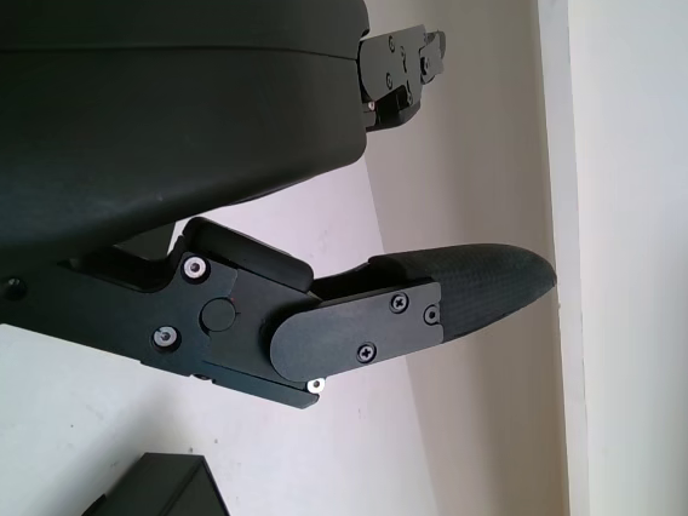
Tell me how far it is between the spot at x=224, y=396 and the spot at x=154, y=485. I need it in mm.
approx. 61 mm

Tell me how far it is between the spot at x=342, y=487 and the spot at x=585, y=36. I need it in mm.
approx. 335 mm

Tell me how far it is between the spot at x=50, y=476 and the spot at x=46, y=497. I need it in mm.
approx. 6 mm

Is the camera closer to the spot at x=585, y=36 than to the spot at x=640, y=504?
yes

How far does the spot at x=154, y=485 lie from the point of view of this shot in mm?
approx. 154 mm

